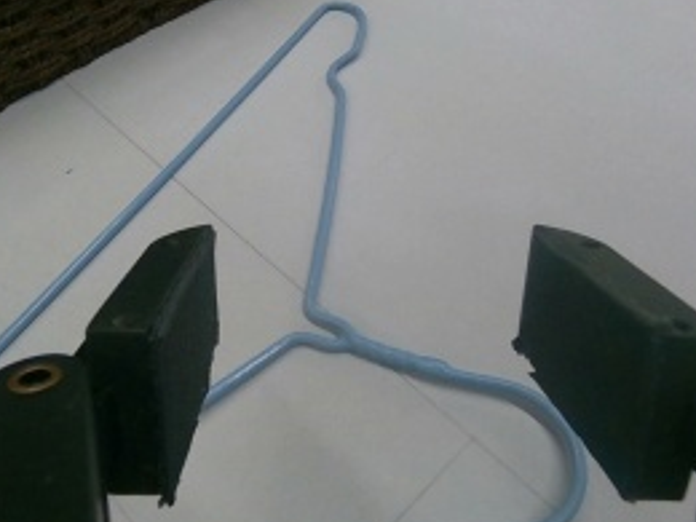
- Which one is closer up, the surface at (376, 432) or the surface at (250, 78)?
- The surface at (376, 432).
- Is it the case that the surface at (290, 384) is closer to the camera than the surface at (196, 274)?
- Nope.
- Depth order question: does the surface at (552, 148) come after the surface at (335, 317) going away from the camera?
- Yep.
- Could you tell me how far apart the surface at (250, 78) and the surface at (552, 148) really are?
- 15.4 cm.
- At what distance from the camera does the surface at (151, 159) appear?
- 26.9 cm.
- Work out how far the surface at (335, 317) is from the surface at (151, 159).
- 12.6 cm.
- Quick check: how far is the surface at (290, 384) from the surface at (196, 274)?
- 11.6 cm.
